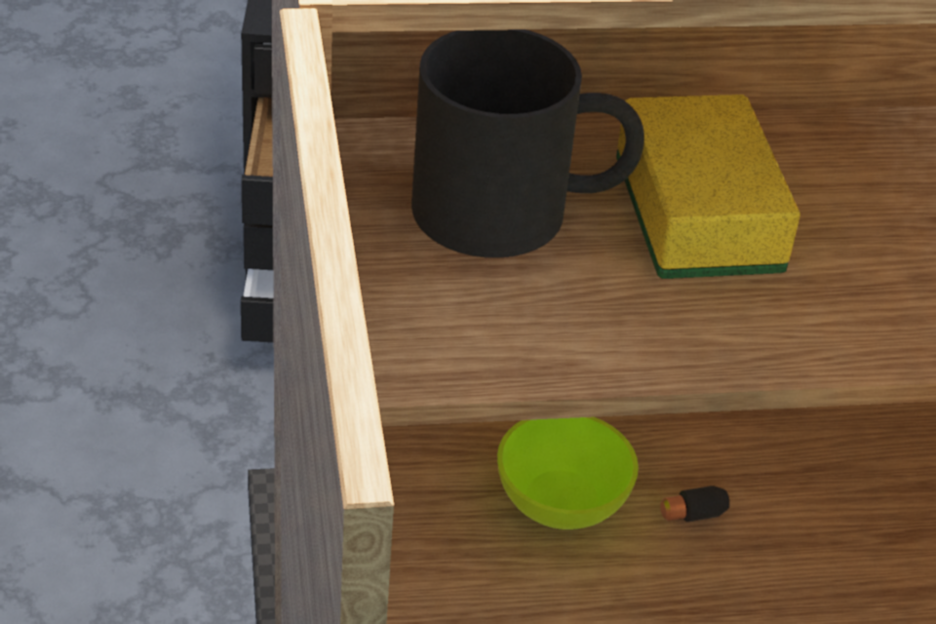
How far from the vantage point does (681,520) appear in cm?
110.7

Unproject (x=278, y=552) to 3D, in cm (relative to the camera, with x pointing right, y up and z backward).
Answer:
(-12.5, -15.8, -118.4)

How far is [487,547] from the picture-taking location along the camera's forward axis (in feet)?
3.542

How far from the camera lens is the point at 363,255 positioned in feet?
3.050

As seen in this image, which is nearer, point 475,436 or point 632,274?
point 632,274

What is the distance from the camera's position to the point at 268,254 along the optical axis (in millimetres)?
2654

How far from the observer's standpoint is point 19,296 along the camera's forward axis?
2.904m

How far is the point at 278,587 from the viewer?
1.210 m

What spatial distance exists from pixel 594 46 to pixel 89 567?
1.683 m

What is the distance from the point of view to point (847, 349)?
901 millimetres

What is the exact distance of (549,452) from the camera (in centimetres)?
112.5

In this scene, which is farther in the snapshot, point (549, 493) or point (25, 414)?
point (25, 414)

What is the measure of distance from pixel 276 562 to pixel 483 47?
1.465ft

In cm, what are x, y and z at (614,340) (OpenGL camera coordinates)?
(7.3, -1.4, -89.4)

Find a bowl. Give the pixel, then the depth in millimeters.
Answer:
[566, 470], 1125 millimeters

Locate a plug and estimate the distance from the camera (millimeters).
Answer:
[696, 504], 1093 millimeters

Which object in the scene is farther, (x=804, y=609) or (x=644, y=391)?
(x=804, y=609)

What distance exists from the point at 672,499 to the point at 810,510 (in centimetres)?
9.2

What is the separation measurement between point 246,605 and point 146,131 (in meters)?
1.110
